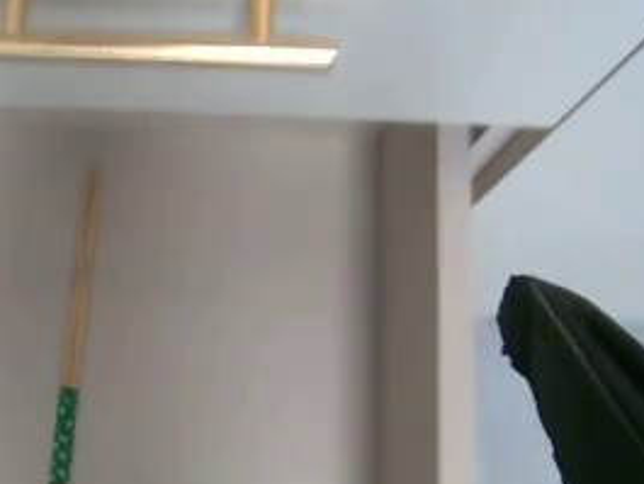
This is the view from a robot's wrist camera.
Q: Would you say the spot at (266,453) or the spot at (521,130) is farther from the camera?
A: spot at (266,453)
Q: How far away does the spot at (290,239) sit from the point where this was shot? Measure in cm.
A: 61.0
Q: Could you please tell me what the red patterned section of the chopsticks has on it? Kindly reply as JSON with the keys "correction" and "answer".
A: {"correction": "The patterned section is green, not red.", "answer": "It has small, pale markings on it."}
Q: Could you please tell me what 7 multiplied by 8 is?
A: 7 multiplied by 8 is 56.
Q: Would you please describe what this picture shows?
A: The picture looks down into an open drawer holding a slim wooden item with a green patterned end, with a gold-coloured handle above and a dark gripper finger at the side.
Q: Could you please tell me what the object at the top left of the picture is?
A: It is a shiny, gold-coloured bar handle.
